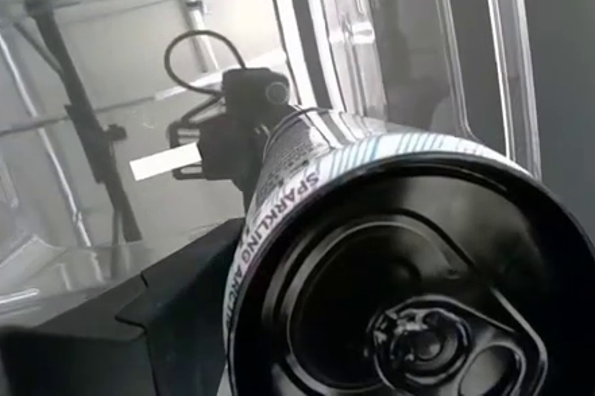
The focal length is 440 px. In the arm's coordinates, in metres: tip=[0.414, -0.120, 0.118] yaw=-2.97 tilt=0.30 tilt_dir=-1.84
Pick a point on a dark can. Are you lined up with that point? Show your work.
Dark can: pixel (416, 286)
Going straight down, the gripper lands at: (368, 231)
Gap right in the picture ≈ -0.003 m
Gap up in the picture ≈ 0.004 m
Picture right, in the arm's axes = (cos(yaw), sin(yaw)) = (cos(-2.97), sin(-2.97)) = (-0.985, -0.171)
Picture up, in the arm's axes = (-sin(yaw), cos(yaw)) = (0.171, -0.985)
Move = gap right × picture right + gap up × picture up = -0.003 × (-0.985, -0.171) + 0.004 × (0.171, -0.985) = (0.004, -0.003) m
Goal = tip + move = (0.414, -0.120) + (0.004, -0.003) = (0.418, -0.123) m
Distance to move = √(0.004² + (-0.003)²) = 0.005 m
Lined up (within 0.02 m)? 0.005 < 0.02, so yes
